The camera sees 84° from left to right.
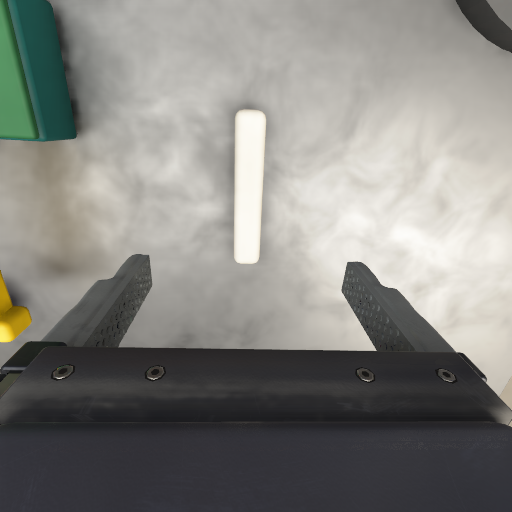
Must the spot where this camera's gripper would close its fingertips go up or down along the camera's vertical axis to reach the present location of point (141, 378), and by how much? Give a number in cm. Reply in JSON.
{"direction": "down", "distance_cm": 1.8}

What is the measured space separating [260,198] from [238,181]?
0.03 meters

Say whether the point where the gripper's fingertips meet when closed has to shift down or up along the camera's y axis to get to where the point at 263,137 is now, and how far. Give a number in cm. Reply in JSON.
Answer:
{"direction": "up", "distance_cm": 11.6}

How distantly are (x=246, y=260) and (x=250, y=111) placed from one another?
141 mm

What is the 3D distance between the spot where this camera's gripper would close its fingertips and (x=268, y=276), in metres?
0.17

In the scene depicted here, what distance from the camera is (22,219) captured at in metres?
0.30

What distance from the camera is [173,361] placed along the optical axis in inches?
2.76

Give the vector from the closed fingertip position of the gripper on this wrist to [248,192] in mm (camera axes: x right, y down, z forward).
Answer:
(-3, -71, 108)

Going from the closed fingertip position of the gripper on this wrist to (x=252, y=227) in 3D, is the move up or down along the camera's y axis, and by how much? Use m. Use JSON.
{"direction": "up", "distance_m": 0.039}

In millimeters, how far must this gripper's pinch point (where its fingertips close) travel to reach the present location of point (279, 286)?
183

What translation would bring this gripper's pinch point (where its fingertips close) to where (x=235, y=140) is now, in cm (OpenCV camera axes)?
(-1.5, -11.4, 9.2)

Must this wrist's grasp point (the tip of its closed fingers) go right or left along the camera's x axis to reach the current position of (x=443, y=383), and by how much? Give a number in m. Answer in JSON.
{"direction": "right", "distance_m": 0.049}

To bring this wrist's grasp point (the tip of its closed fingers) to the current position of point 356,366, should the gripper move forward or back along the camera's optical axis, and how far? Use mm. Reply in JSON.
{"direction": "back", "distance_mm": 91}

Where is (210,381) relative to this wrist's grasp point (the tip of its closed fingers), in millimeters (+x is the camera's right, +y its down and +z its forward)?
(-7, 19, -98)

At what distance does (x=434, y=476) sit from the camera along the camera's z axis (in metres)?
0.05

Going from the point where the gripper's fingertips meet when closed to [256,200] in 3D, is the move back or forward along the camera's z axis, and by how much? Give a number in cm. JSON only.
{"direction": "forward", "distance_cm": 11.2}

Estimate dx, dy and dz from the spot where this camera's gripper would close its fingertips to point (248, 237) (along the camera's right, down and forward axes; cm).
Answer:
(-0.4, -2.9, 12.7)

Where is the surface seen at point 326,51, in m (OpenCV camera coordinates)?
(0.061, -0.176, 0.245)

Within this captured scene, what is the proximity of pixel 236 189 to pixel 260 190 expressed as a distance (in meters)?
0.02

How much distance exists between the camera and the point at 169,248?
0.32 meters
